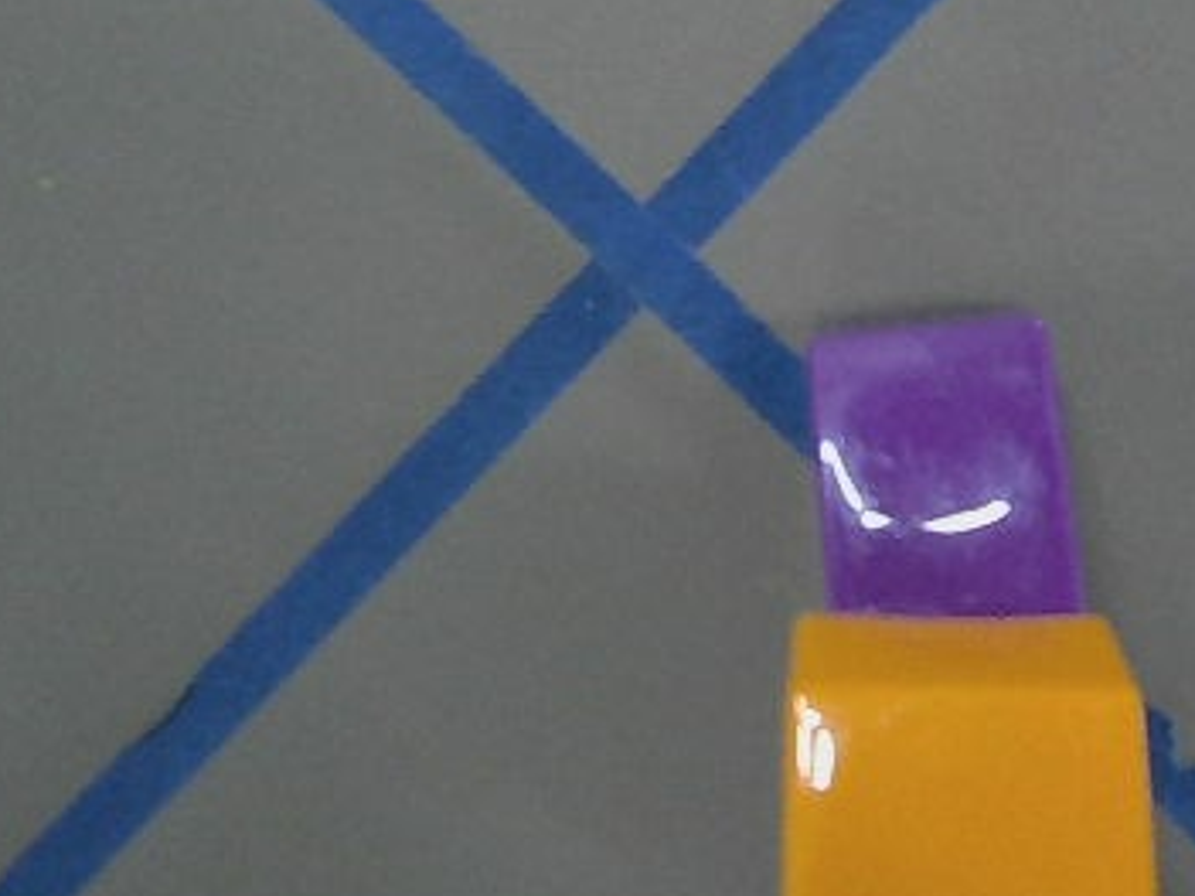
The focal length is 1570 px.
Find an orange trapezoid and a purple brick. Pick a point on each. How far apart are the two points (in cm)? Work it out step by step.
Orange trapezoid: pixel (965, 846), depth: about 14.1 cm
Purple brick: pixel (944, 468), depth: about 19.5 cm
Gap across the image: about 2.7 cm
Depth gap = 19.5 - 14.1 = 5.4 cm
Straight-line distance = sqrt(gap across the image^2 + depth gap^2) = sqrt(2.7^2 + 5.4^2) = 6.0 cm
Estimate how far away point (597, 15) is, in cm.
21.9
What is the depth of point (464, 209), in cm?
22.0
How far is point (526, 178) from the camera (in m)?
0.220
